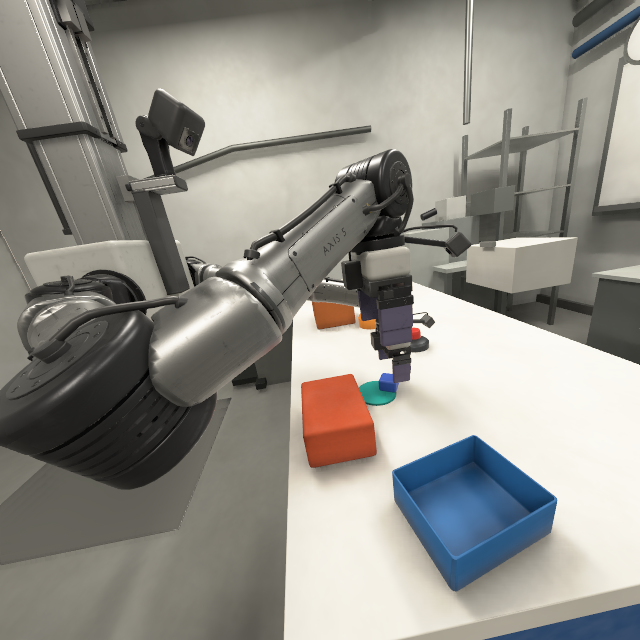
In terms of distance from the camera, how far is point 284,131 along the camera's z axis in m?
2.563

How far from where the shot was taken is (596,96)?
2.441m

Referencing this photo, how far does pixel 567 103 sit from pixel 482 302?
222.2cm

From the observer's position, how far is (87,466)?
5.92 inches

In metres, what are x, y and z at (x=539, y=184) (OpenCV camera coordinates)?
(2.555, -1.577, 2.950)

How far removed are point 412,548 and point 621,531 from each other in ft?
0.852

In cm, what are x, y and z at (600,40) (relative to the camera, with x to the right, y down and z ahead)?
(249.0, -248.1, 225.0)

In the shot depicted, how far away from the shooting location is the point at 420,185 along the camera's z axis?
283.5 centimetres

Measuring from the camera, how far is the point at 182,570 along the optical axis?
1.091 meters

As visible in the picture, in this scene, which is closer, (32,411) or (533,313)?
(32,411)

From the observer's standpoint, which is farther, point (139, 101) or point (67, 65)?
point (139, 101)

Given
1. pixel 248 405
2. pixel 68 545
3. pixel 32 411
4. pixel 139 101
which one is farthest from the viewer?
pixel 139 101

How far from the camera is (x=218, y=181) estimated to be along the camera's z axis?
2643mm

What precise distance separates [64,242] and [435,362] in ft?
12.236

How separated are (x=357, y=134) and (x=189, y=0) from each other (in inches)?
70.92

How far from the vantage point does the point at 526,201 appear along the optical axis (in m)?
2.995

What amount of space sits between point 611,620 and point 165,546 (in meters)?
1.543

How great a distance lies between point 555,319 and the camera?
2815 mm

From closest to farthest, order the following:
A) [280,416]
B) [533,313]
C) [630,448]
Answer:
1. [630,448]
2. [280,416]
3. [533,313]

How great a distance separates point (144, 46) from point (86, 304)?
335.3 centimetres

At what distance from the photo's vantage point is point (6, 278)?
103.19 inches

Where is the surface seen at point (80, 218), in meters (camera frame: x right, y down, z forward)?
(-0.521, -0.221, 0.552)

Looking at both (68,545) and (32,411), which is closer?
(32,411)
